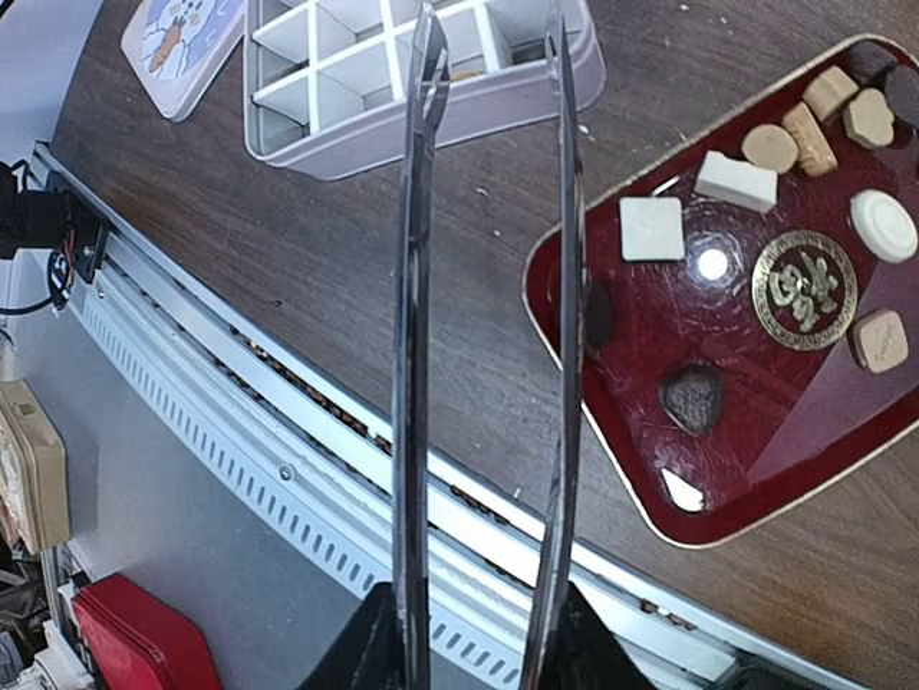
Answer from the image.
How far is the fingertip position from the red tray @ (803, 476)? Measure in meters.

around 0.184m

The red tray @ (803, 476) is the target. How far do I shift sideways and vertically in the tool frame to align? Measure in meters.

0.157m right, then 0.046m down

